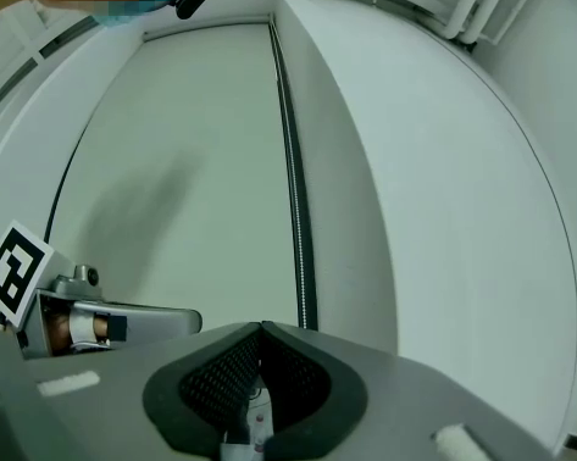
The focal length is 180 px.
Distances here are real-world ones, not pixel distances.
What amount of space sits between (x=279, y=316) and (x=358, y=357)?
266mm

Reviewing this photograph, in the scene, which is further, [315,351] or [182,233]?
[182,233]

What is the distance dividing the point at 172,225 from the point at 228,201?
0.410 ft

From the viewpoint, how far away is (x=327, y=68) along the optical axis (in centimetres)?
20.7

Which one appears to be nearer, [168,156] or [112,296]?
[112,296]

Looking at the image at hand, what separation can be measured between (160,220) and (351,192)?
0.356 m

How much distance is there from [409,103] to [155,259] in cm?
48.8

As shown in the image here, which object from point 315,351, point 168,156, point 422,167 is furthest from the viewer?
point 168,156

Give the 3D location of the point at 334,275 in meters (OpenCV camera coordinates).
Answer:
(0.064, 0.060, 0.247)

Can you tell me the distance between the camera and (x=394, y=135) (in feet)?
0.558

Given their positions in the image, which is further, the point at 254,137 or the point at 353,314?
the point at 254,137

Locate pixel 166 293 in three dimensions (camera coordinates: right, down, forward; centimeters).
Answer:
(-22.5, 11.8, 28.7)

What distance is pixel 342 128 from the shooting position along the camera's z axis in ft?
0.650

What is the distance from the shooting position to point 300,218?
374mm

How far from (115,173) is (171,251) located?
0.283 metres

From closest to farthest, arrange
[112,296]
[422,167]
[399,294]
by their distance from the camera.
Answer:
1. [399,294]
2. [422,167]
3. [112,296]

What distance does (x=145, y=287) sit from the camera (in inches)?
11.09

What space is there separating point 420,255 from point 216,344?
0.153 meters

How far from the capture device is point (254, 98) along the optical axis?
1.521ft

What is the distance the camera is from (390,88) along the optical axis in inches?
8.08

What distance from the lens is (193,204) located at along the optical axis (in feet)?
1.134

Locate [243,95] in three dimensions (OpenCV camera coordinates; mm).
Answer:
(-122, -398, 462)

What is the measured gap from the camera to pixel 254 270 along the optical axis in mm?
327
